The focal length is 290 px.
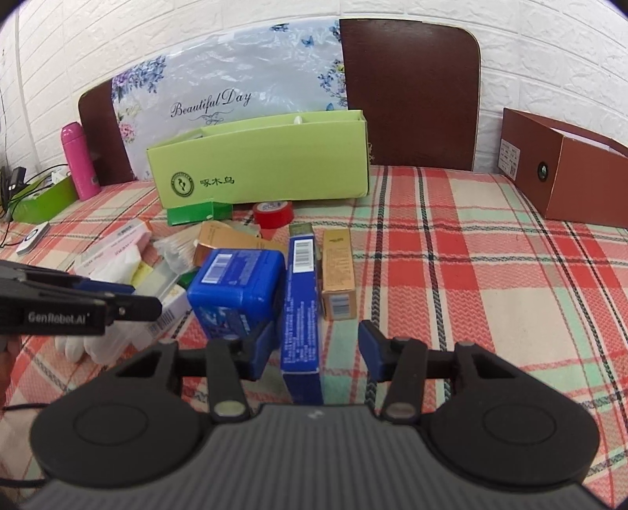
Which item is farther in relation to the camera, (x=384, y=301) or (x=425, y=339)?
(x=384, y=301)

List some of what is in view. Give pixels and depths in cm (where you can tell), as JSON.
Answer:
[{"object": "pink bottle", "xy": [79, 161], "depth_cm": 49.8}, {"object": "brown shoebox", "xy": [569, 173]}, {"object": "flat blue box", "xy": [300, 314], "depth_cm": 15.2}, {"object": "gold box", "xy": [338, 271], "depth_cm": 21.8}, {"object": "blue tub", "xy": [236, 286], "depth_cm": 17.6}]

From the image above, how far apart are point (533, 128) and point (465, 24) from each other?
0.202 metres

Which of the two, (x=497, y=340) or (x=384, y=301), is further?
(x=384, y=301)

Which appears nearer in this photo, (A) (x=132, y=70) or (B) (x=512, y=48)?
(B) (x=512, y=48)

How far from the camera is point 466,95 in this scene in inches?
14.02

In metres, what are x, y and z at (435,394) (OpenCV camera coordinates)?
(0.073, 0.085, 0.151)

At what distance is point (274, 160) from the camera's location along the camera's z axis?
31.3 centimetres

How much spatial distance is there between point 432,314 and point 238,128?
407 mm

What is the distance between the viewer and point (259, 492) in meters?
0.034

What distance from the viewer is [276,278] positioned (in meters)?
0.189

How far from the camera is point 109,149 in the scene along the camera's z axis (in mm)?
535

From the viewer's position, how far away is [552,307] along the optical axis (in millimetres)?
191

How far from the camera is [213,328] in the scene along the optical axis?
0.613 feet

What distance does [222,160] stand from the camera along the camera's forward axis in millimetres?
319

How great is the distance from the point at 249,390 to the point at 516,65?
0.565m

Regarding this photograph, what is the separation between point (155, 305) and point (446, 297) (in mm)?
218

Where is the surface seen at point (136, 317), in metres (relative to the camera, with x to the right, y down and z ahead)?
(-0.109, 0.039, 0.153)
